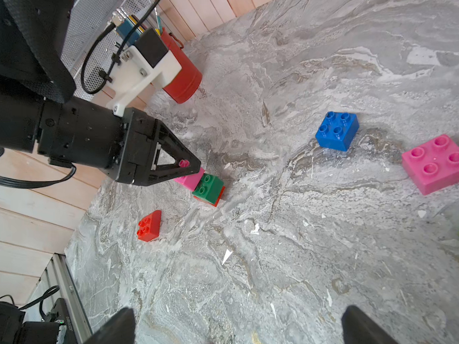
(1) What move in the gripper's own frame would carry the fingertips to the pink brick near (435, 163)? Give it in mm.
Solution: I can touch the pink brick near (435, 163) with my fingertips by moving 151 millimeters to the right, 31 millimeters up and 102 millimeters forward.
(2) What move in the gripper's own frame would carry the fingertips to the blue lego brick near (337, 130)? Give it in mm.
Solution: I can touch the blue lego brick near (337, 130) with my fingertips by moving 100 millimeters to the right, 40 millimeters up and 175 millimeters forward.
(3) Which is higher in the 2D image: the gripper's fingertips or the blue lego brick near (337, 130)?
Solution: In the 2D image, the blue lego brick near (337, 130) appears higher than the gripper's fingertips.
